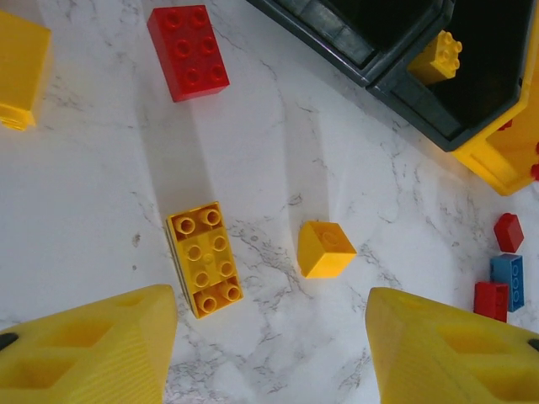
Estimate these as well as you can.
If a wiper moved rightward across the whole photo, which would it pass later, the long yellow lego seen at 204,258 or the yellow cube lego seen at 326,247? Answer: the yellow cube lego
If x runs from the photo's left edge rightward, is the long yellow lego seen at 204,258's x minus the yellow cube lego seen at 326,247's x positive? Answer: no
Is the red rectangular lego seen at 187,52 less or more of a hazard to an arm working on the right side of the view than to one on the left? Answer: less
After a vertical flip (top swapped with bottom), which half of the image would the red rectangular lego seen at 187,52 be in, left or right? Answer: left
